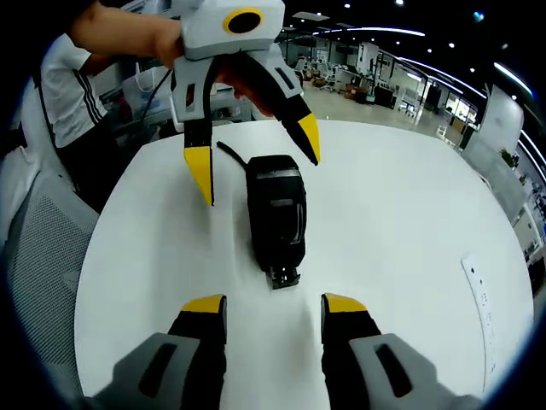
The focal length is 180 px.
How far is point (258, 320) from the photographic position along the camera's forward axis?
0.136 m

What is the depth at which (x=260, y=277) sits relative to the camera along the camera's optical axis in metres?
0.163

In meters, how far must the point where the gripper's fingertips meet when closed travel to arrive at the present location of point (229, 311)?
0.055

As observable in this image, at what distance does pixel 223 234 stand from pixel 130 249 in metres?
0.131

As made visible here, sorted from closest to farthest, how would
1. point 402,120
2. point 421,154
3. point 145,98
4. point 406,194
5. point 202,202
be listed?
point 202,202 < point 406,194 < point 421,154 < point 145,98 < point 402,120

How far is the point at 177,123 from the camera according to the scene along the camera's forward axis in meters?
0.120

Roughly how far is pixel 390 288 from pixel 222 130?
0.428m

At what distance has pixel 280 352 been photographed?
0.383 ft

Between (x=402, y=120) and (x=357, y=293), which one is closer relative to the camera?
(x=357, y=293)

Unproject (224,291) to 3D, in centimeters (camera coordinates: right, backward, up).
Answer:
(-4.8, -15.2, -7.5)

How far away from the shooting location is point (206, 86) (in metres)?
0.115

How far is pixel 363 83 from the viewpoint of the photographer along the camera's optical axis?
3340 mm

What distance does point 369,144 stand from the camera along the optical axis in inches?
13.89

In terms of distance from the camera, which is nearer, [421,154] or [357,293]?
[357,293]

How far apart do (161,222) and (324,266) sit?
20.4 centimetres

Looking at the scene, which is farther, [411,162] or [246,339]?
[411,162]

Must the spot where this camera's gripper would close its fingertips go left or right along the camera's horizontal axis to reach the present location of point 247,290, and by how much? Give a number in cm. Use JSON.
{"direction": "left", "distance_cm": 3.0}

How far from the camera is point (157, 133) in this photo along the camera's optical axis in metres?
1.148

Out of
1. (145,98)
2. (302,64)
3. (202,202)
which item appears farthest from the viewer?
(302,64)

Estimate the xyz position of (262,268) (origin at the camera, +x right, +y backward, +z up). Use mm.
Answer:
(-13, -162, -53)

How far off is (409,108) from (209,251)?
584.7 cm

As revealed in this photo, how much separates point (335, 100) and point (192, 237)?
424.2 cm

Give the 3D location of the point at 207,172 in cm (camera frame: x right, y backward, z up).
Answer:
(-5.4, -13.3, 3.0)

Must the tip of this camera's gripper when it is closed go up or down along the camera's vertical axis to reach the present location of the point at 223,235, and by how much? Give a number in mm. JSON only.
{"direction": "up", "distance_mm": 35}

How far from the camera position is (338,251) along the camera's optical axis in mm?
182

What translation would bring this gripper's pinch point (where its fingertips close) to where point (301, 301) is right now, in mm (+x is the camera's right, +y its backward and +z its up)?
(19, -22, -20)

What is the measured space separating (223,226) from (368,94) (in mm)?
4838
